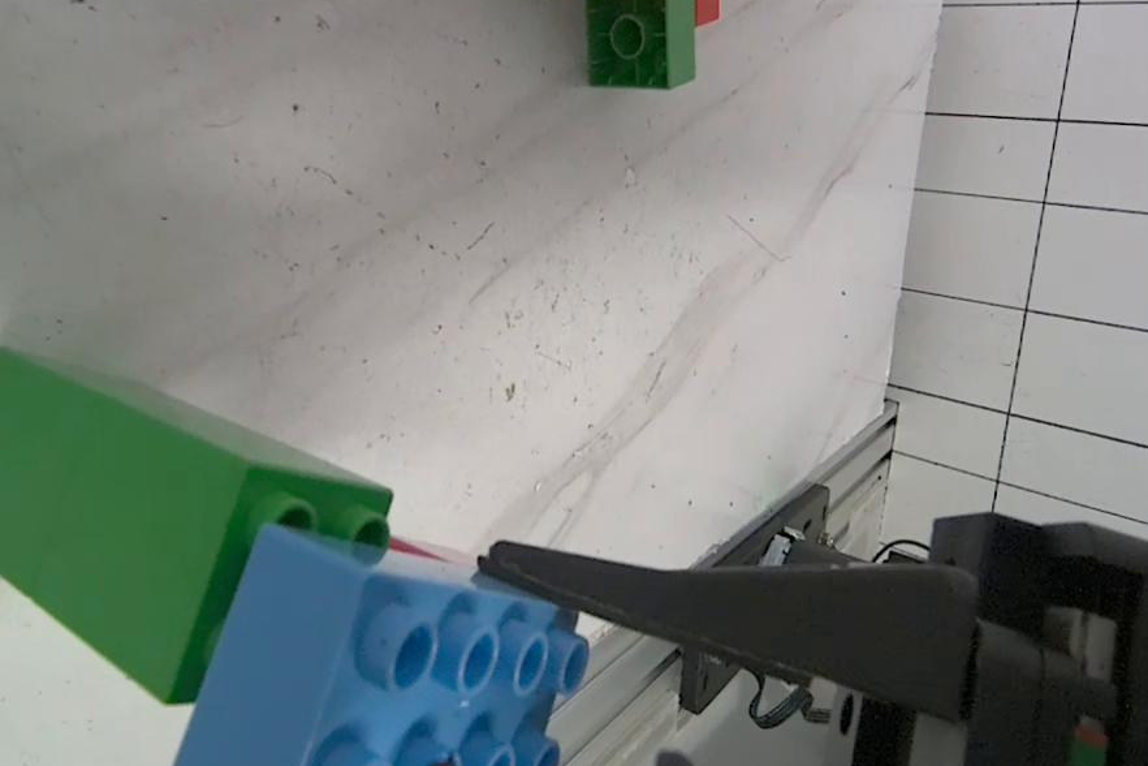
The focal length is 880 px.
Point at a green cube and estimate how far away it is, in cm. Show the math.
Position in the image: (639, 18)
Opposite edges: (587, 33), (694, 33)
Apparent size = 694 - 587 = 107 px
Actual size ≈ 3.7 cm
Distance = focal length × actual size / apparent size = 880 × 3.7 / 107 = 30.4 cm
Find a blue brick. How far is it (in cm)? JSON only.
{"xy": [379, 670], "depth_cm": 10.8}
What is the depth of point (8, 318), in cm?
16.3
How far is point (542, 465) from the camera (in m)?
0.32
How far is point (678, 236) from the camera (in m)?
0.38
